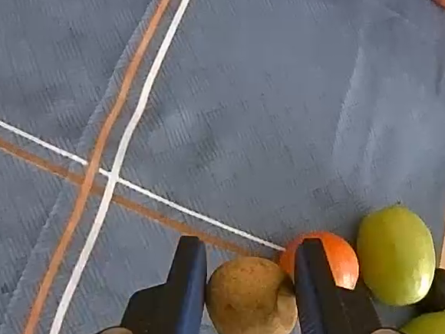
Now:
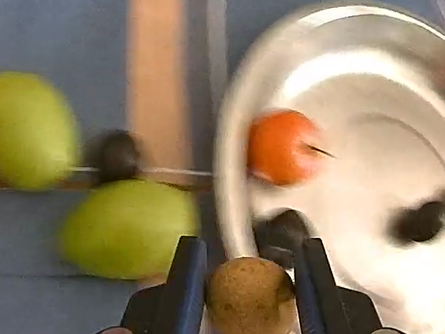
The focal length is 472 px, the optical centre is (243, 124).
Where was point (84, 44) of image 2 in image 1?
[424, 189]
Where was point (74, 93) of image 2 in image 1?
hidden
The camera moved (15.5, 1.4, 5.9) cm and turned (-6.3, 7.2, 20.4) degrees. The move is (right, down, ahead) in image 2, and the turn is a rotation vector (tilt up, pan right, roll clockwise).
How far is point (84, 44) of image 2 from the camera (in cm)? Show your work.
Same point in image 1: (424, 189)
Lens distortion: too large to triangulate
Estimated depth ≈ 22.0 cm
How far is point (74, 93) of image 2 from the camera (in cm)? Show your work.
Same point in image 1: hidden, so can't triangulate
Estimated depth ≈ 21.0 cm
